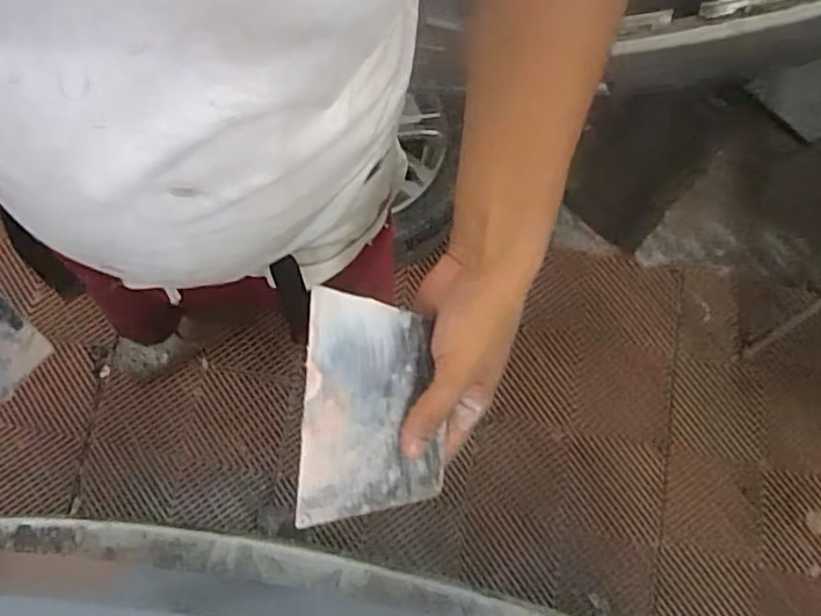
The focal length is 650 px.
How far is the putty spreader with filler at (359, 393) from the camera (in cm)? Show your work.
Opposite edges: (327, 287), (309, 528)
Actual size ≈ 15.4 cm
Size in the image = sqrt((327 - 309)^2 + (528 - 287)^2) = 242 px
Depth = focal length * actual size / size in the image = 650 * 15.4 / 242 = 41.4 cm
